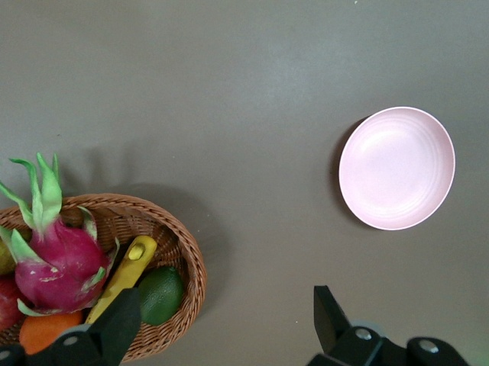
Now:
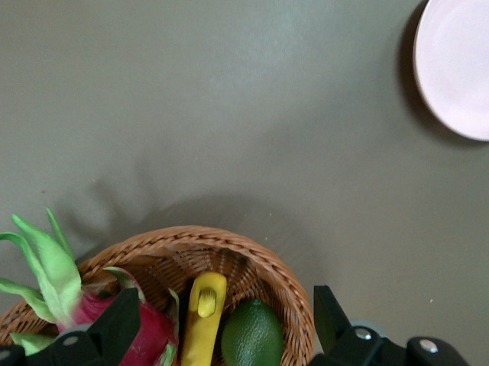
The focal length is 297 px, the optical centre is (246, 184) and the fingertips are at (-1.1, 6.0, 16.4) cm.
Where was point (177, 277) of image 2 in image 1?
[125, 233]
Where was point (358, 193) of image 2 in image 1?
[275, 226]
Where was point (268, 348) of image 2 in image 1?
[166, 300]
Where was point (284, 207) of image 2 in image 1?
[219, 214]
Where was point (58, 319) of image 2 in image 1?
[36, 226]
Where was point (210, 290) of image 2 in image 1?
[141, 245]
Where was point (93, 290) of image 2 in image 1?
[64, 220]
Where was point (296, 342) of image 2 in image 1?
[187, 306]
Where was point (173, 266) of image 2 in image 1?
[125, 224]
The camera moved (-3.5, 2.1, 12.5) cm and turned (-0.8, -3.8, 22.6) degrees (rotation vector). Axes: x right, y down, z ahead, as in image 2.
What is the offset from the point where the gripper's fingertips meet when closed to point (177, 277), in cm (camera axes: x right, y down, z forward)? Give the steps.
In image 1: (125, 233)
Lens distortion: small, but the parallax is too slight for a reliable depth
Depth by eye ≈ 33.0 cm
Right of the camera = (x - centre x) * depth / focal length = (177 - 246) * 33.0 / 297 = -7.7 cm
Down from the camera = (y - centre y) * depth / focal length = (277 - 184) * 33.0 / 297 = 10.3 cm
From the fingertips = (right, down, depth) - fingertips = (-7.7, 10.3, 33.0) - (-1.1, 6.0, 16.4) = (-6.6, 4.3, 16.6) cm
Between the fingers? no
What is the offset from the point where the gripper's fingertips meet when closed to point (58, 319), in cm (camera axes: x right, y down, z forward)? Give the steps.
In image 1: (36, 226)
Lens distortion: small
With the camera's turn undone = (36, 226) rotated by (0.8, 3.8, -22.6) degrees = (94, 291)
Parallax in x = 94 - 58 = 36 px
Pixels from centre = 94 - 246 = -152 px
Depth = (focal length * move right - pixels from centre * move ahead) / parallax = (297 * (-3.5) - (-152) * 12.5) / 36 = (-1039.5 - (-1900)) / 36 = 860.5 / 36 = 23.9 cm
Right of the camera ≈ -15.3 cm
Down from the camera ≈ 11.0 cm
From the fingertips = (right, down, depth) - fingertips = (-15.3, 11.0, 23.9) - (-1.1, 6.0, 16.4) = (-14.2, 5.0, 7.5) cm
Between the fingers? no
